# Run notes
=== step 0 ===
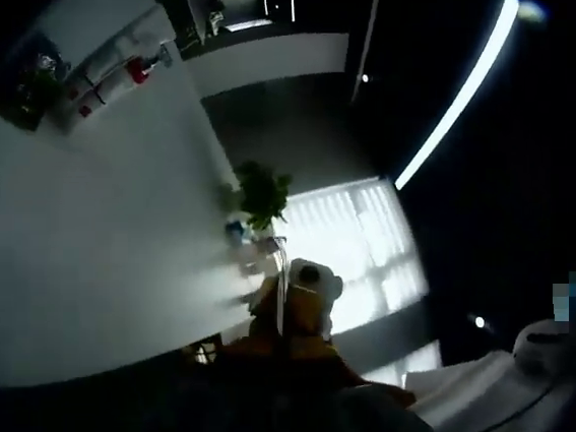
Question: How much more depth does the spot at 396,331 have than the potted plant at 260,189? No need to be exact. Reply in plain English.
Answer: The depth gap between the potted plant at 260,189 and the farther spot at 396,331 is 1.0 m.

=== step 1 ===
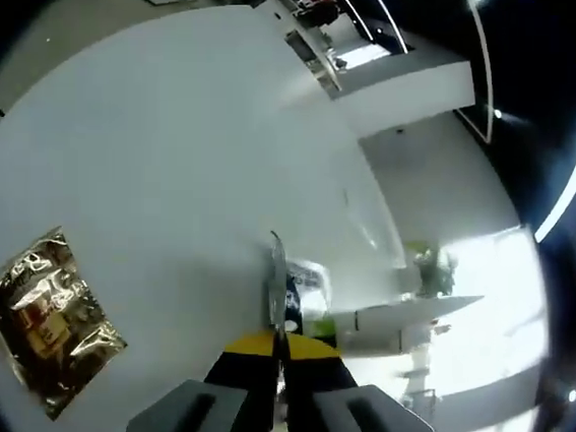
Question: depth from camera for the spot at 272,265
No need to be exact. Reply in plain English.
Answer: The photo places the spot at 272,265 at a depth of 0.2 m.

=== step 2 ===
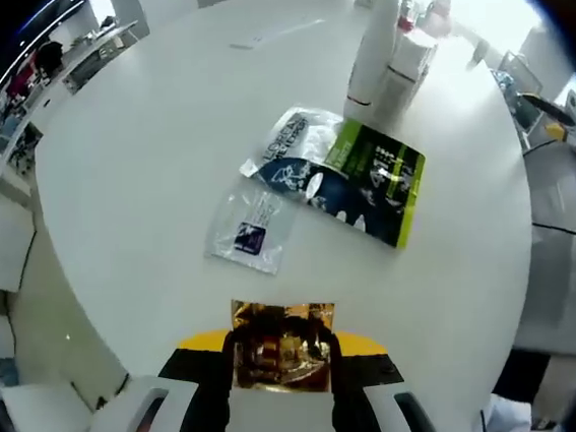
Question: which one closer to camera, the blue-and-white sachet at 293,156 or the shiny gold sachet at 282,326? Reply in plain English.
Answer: Of the blue-and-white sachet at 293,156 and the shiny gold sachet at 282,326, the shallower in depth is the shiny gold sachet.

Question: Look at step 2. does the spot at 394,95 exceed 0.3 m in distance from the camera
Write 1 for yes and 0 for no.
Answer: 0

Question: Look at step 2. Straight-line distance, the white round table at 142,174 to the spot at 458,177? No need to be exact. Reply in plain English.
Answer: The spot at 458,177 lies at a distance from the white round table at 142,174 of about 0.4 m.

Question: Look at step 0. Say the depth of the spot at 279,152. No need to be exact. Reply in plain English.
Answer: The spot at 279,152 sits 2.8 m from the camera.

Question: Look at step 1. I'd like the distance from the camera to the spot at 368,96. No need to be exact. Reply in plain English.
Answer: The camera is separated from the spot at 368,96 by 2.2 m.

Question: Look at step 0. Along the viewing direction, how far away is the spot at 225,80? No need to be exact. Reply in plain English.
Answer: The spot at 225,80 appears at a camera distance of 2.4 m.

